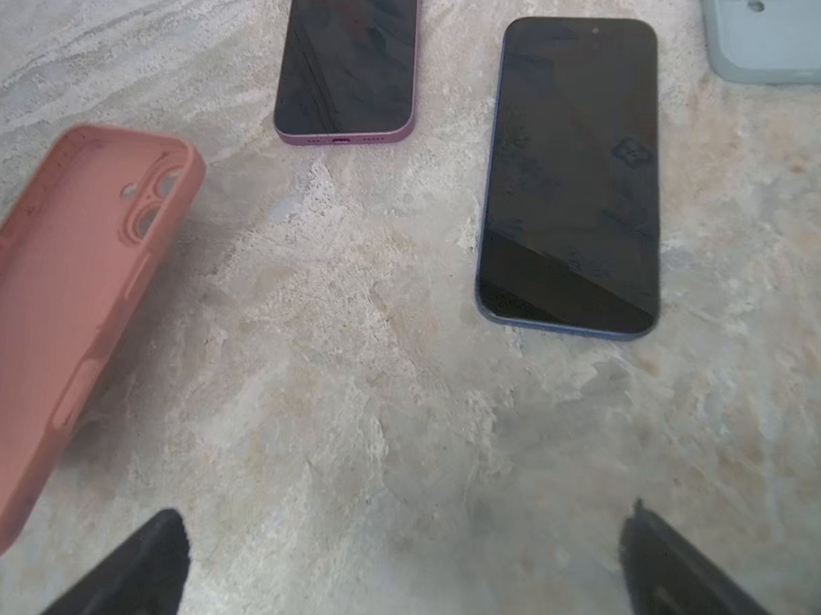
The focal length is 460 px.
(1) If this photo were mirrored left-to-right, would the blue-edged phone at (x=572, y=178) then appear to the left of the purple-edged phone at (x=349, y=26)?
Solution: yes
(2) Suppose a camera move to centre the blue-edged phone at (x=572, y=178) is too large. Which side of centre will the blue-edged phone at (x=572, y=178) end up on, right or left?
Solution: left
